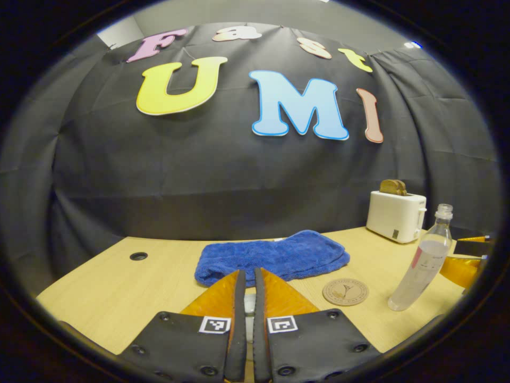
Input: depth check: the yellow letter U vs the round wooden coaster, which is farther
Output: The yellow letter U
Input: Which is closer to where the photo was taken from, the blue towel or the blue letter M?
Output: The blue towel
